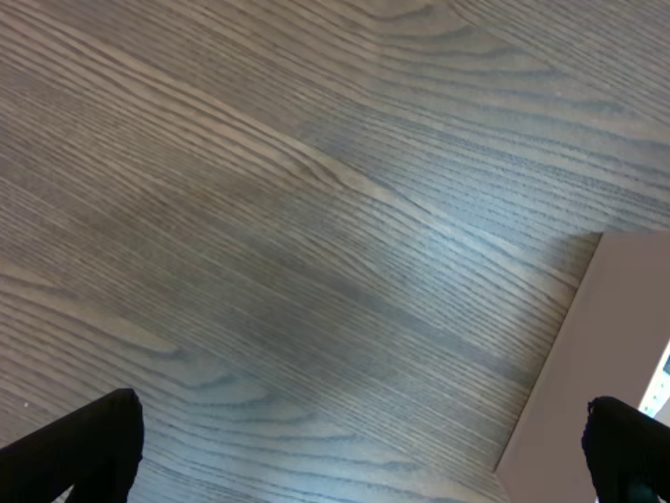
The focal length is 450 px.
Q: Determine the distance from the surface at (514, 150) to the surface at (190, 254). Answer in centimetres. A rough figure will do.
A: About 23 cm, straight-line.
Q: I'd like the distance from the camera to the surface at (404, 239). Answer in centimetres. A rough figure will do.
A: Roughly 30 cm.
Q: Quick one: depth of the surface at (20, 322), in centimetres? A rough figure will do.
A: Roughly 32 cm from the viewpoint.
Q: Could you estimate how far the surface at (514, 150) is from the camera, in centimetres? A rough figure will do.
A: Depth: 30 cm.
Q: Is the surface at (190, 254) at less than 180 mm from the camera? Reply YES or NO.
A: NO
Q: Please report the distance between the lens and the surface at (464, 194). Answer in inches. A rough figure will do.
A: Depth: 12 in.
